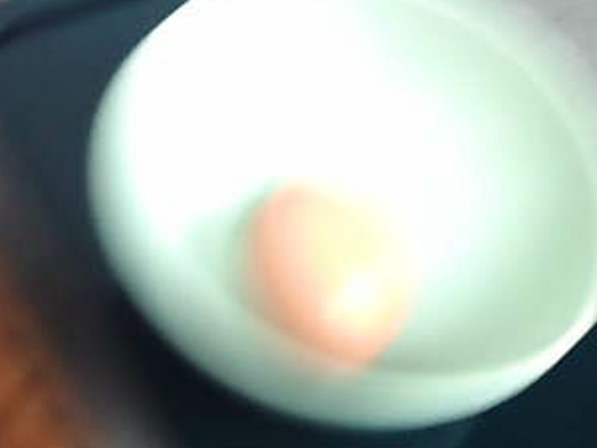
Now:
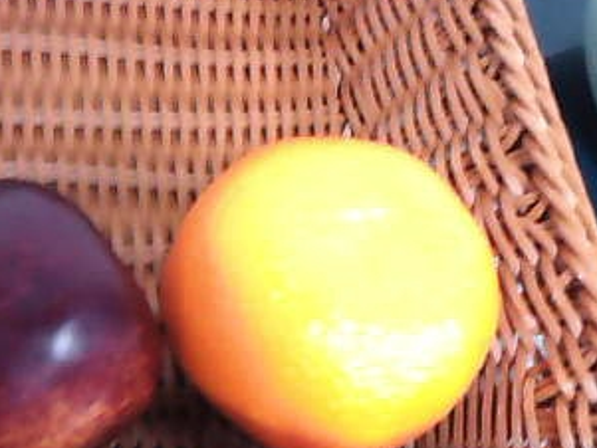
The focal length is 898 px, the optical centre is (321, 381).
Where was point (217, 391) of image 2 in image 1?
out of view
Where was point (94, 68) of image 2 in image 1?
out of view
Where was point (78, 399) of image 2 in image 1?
out of view
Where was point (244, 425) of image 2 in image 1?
out of view
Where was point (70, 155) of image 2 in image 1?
out of view
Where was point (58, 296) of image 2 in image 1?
out of view
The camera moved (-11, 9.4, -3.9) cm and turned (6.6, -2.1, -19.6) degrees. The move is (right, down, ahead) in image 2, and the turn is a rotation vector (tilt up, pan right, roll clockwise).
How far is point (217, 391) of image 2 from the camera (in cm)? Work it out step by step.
In image 1: out of view, so can't triangulate
Depth by eye ≈ 19.6 cm
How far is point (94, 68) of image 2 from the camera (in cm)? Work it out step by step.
In image 1: out of view, so can't triangulate
Depth by eye ≈ 25.9 cm
